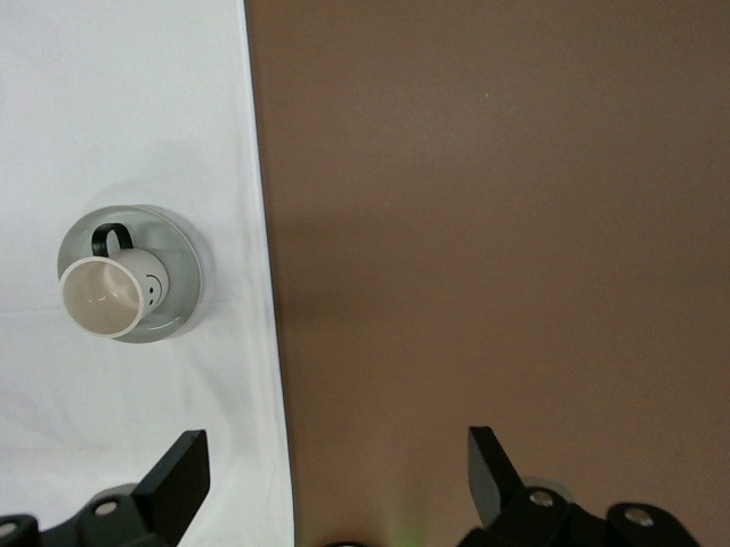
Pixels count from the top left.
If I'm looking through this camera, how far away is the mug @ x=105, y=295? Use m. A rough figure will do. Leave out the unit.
0.58
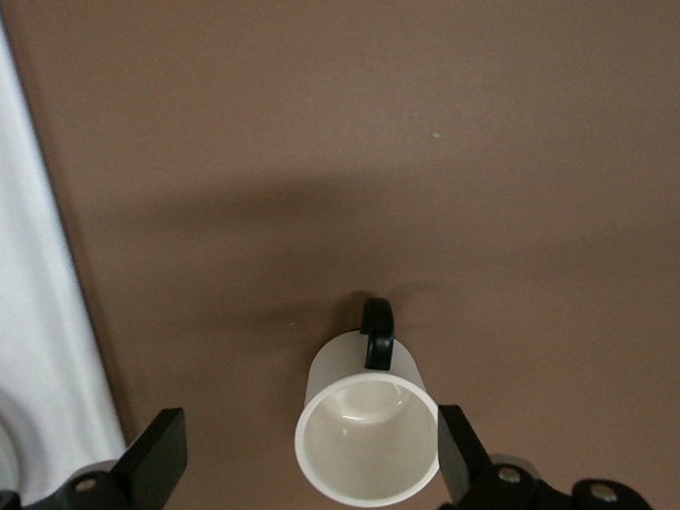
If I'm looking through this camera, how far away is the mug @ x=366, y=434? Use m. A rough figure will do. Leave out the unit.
0.35
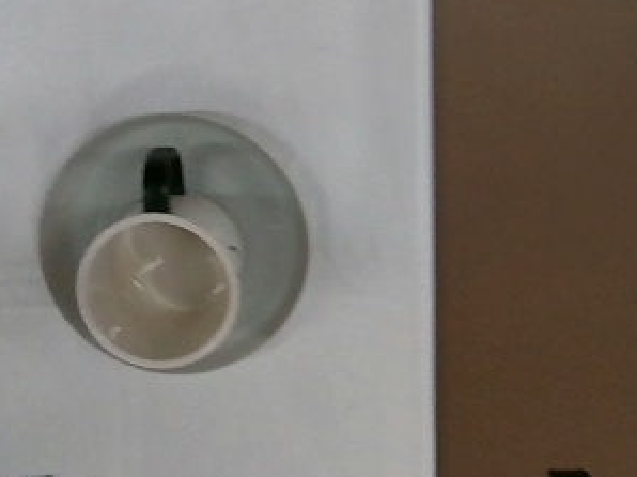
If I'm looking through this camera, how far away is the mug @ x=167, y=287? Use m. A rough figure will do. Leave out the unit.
0.59
